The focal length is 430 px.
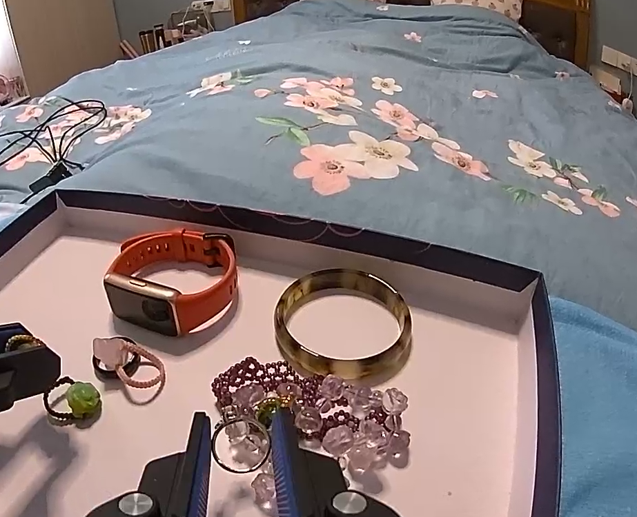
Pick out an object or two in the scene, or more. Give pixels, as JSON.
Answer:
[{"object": "orange smartwatch", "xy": [174, 285]}, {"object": "purple bead bracelet", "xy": [250, 378]}, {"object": "pink flower ring", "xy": [112, 351]}, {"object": "black cable", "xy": [30, 140]}, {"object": "silver ring", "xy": [219, 458]}, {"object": "horn-coloured bangle", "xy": [340, 368]}]

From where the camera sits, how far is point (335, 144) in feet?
1.571

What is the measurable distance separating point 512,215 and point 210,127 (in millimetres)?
366

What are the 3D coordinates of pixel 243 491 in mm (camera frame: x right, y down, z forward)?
(-24, 81, 129)

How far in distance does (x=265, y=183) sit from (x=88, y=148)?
444mm

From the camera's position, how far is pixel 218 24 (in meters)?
2.177

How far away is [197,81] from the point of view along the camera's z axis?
0.829 meters

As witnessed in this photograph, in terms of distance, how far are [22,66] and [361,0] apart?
71.13 inches

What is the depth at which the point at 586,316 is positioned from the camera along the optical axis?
0.194 meters

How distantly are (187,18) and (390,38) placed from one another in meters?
1.559

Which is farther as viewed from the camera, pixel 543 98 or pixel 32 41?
pixel 32 41

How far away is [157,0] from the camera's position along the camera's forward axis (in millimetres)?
2178

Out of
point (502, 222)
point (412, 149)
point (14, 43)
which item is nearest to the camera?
point (502, 222)

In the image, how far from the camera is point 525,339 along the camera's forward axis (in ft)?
0.594

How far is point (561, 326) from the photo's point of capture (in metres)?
0.192

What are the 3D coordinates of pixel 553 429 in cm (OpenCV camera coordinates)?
(8.5, 5.4, 12.3)

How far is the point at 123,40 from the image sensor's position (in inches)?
94.91

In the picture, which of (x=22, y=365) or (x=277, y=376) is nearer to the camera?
(x=22, y=365)
